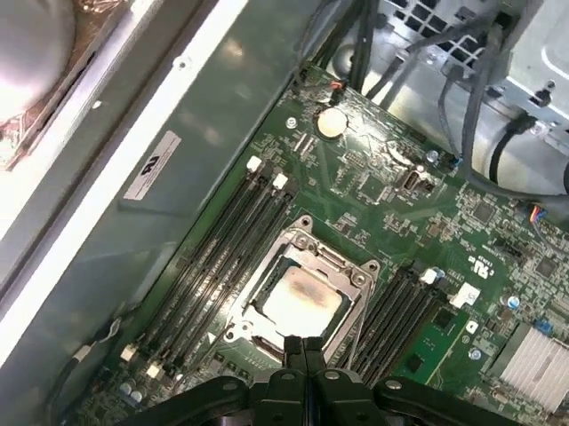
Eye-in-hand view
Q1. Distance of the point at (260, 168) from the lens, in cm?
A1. The camera is 23.0 cm from the point at (260, 168).

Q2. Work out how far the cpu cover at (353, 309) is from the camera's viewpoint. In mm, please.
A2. The camera is 241 mm from the cpu cover at (353, 309).

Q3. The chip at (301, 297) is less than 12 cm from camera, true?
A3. no

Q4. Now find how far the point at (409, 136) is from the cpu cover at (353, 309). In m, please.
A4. roughly 0.126 m

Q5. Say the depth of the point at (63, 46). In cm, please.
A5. It's 25.1 cm away.

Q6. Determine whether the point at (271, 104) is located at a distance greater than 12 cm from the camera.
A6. yes

